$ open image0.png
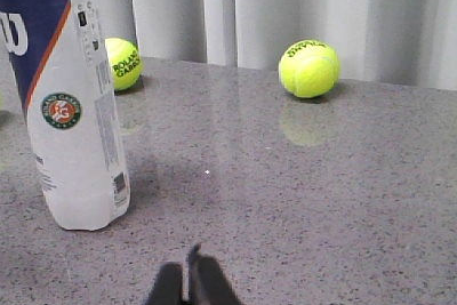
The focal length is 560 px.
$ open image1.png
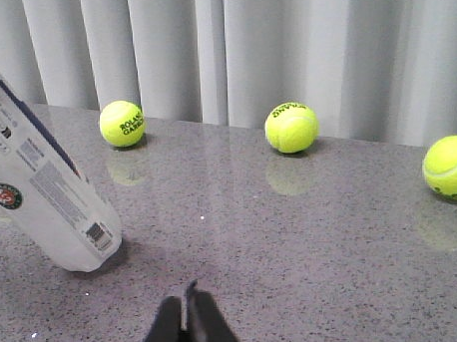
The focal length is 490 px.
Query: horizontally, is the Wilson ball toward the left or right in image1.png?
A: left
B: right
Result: A: left
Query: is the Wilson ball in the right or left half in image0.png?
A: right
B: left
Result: A: right
